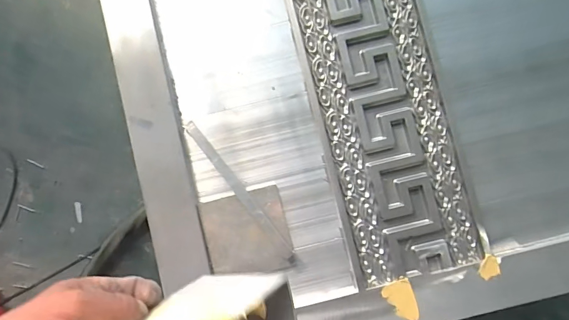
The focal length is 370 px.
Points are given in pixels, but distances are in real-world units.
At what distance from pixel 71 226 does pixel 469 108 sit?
0.968m

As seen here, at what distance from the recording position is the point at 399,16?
0.534 m

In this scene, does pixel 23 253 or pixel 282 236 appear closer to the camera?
pixel 282 236

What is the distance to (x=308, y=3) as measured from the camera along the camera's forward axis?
54.0 cm

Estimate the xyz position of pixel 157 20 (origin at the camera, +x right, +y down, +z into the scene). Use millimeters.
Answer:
(-188, -207, 548)

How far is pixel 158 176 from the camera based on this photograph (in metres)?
0.522

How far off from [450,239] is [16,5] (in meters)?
1.196

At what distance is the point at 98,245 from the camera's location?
95.4cm

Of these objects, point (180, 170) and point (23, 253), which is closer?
point (180, 170)

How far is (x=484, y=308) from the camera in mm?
485

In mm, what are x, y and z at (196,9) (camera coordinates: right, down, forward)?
(-134, -228, 562)

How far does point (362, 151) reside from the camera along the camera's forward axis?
0.530 m

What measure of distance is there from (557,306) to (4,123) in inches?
59.87

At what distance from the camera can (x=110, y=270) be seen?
950 mm

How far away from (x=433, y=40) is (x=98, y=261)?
0.909 meters

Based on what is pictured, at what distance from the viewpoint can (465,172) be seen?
20.45 inches

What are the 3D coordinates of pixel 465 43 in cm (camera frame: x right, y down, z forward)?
(26.3, -16.9, 53.6)

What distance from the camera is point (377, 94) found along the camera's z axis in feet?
1.748

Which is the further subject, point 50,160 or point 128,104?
point 50,160

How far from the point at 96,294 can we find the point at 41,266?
34.88 inches

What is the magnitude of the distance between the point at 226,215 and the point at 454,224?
0.323 meters
